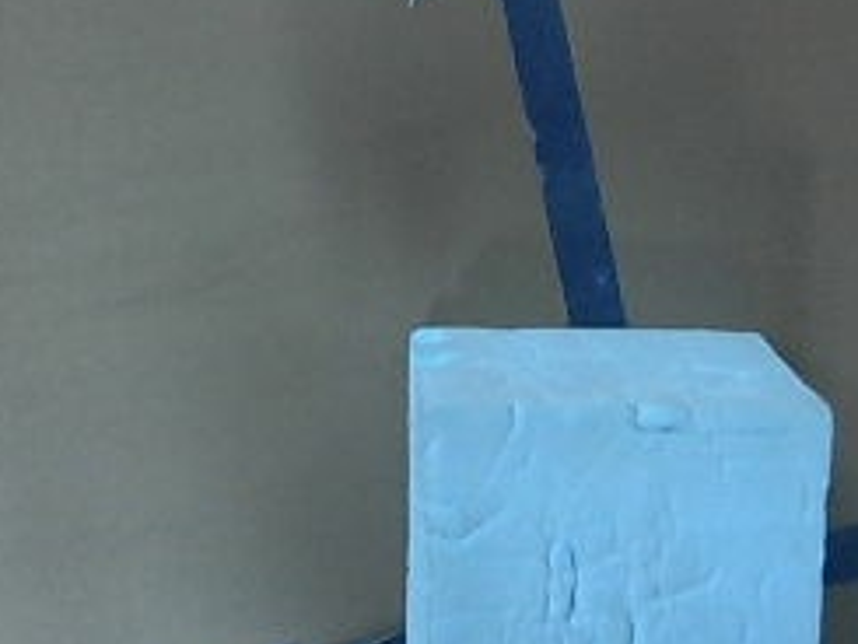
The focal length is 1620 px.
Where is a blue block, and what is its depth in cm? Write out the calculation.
Position in the image: (614, 488)
Opposite edges: (412, 570), (821, 575)
Span in pixels = √((821 − 412)² + (575 − 570)²) = 409 px
Real span ≈ 5.7 cm
Distance from the camera = focal length × real span ÷ span in pixels = 1620 × 5.7 ÷ 409 = 22.6 cm
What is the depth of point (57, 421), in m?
0.283
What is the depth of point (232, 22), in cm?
27.6
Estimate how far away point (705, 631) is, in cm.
22.7
